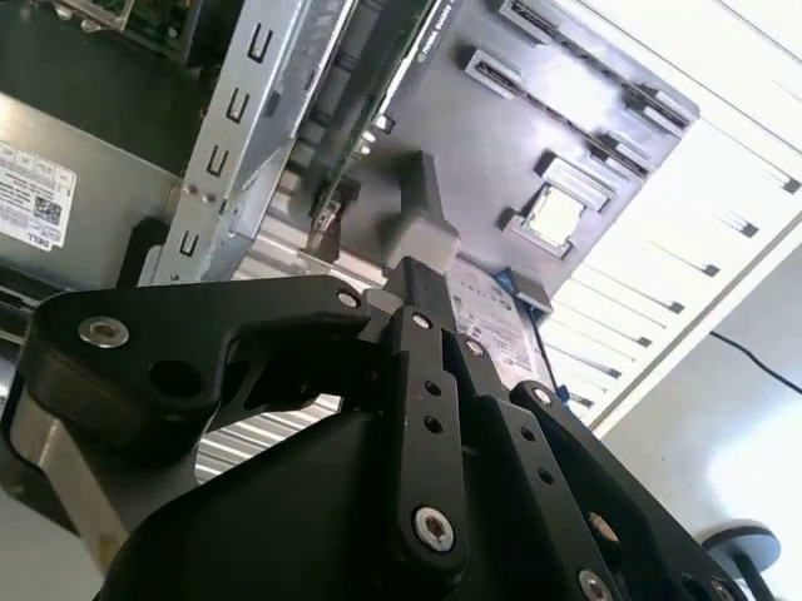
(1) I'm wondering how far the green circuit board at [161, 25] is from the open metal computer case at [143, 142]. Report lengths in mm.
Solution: Approx. 137 millimeters
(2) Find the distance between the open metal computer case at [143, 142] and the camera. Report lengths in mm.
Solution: Approx. 207 millimeters
